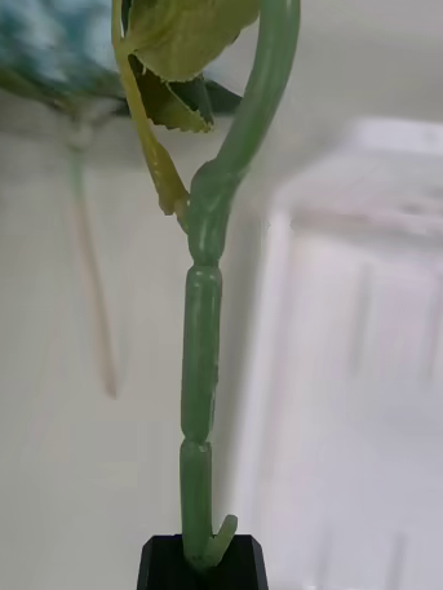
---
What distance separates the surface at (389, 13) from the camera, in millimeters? 352
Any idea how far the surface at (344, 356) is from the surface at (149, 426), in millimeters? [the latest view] 145
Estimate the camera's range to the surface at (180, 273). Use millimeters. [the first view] 360
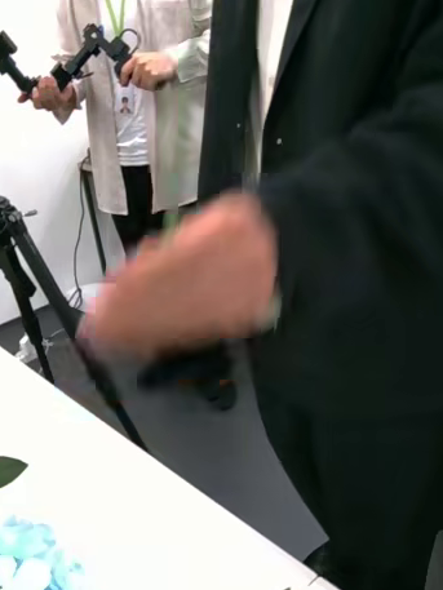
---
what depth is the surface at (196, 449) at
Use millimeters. 1693
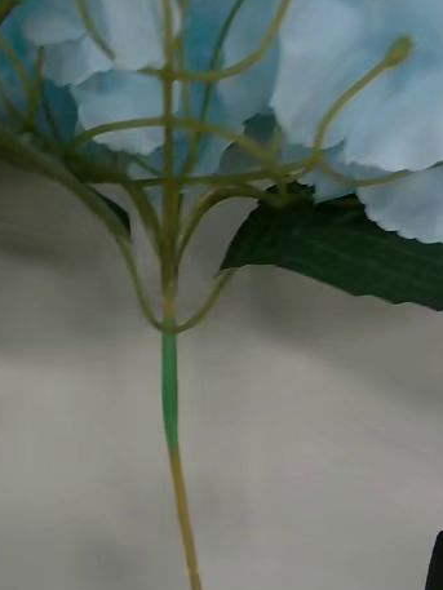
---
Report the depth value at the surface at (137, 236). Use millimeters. 163
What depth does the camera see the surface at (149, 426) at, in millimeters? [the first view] 362
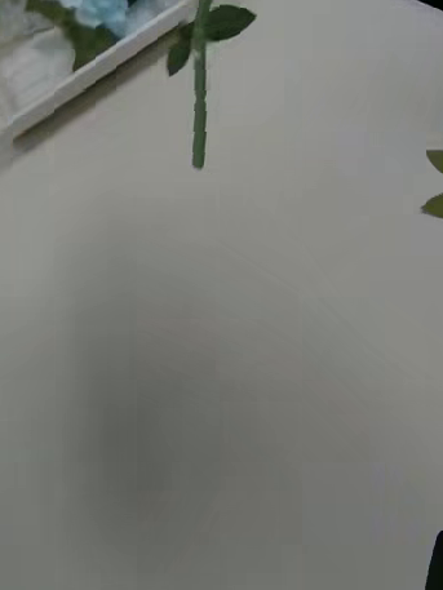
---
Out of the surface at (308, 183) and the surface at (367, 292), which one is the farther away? surface at (308, 183)
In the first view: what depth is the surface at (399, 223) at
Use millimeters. 351
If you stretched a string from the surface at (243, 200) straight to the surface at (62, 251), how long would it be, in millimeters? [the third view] 60
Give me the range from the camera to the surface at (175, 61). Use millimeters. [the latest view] 671
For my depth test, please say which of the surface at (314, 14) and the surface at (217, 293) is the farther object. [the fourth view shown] surface at (314, 14)
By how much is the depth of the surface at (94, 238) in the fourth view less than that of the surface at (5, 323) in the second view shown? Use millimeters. 2055
